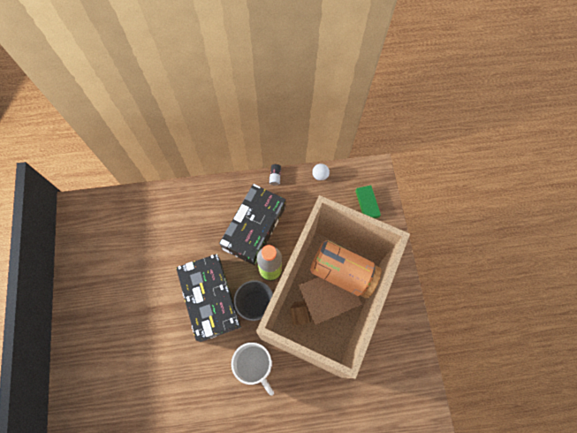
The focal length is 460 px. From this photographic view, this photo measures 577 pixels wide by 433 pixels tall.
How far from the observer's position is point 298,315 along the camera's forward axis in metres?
1.043

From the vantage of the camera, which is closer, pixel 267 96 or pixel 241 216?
pixel 241 216

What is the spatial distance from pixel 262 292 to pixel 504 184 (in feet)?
4.215

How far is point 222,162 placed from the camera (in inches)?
68.03

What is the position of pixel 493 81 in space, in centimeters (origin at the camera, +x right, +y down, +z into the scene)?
(92.4, -60.6, 204.8)

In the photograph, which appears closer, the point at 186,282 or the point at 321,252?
the point at 321,252

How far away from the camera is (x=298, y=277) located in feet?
3.670

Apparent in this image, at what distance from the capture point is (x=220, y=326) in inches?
40.19

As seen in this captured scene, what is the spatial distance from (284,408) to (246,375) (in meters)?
0.109

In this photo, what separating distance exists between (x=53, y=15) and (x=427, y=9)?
177.1 centimetres

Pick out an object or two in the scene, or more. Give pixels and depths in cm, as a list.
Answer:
- bottle [269, 262]: 98.1 cm
- mug [252, 365]: 105.2 cm
- battery [275, 174]: 118.0 cm
- cube [299, 313]: 104.0 cm

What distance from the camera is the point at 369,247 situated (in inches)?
42.49

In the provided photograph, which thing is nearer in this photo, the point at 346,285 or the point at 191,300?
the point at 346,285

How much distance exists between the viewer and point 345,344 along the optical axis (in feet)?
3.510

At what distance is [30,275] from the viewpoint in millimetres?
1008

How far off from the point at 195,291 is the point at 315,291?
27.1 centimetres

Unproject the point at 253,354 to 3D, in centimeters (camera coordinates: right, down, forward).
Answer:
(-8.0, 31.5, 105.9)

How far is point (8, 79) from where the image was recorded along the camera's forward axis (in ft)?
6.621
